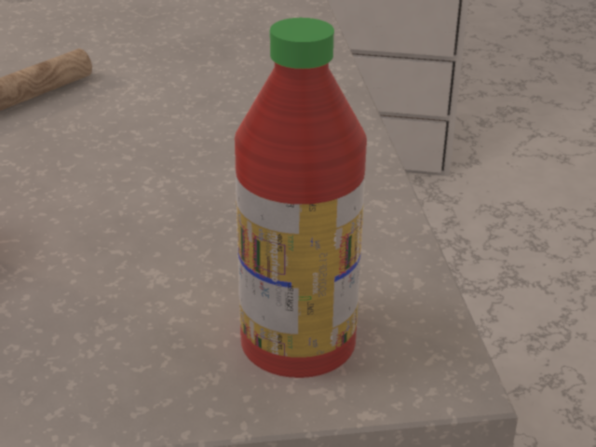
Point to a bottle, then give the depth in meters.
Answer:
(299,209), 0.461 meters

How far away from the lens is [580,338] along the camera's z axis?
163.2 centimetres

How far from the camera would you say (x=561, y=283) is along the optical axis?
5.778 ft

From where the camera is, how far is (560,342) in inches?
63.91

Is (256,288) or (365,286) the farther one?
(365,286)

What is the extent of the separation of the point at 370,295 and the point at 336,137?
0.515 feet

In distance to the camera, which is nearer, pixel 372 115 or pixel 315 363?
pixel 315 363

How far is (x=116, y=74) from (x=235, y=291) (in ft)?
1.102

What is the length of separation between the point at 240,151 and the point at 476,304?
1.302 meters

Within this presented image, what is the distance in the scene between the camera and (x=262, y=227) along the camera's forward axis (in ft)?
1.555

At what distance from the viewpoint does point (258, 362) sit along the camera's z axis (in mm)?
526

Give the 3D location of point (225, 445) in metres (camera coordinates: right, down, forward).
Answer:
(-0.036, 0.112, 0.482)

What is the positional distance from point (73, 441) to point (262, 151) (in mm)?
175

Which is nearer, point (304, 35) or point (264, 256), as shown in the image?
point (304, 35)

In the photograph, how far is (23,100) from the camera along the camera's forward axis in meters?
0.788

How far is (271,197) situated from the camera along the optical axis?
461 millimetres

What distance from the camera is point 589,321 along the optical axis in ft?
5.478

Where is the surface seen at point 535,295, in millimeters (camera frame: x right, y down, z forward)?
(430, 130, 1730)
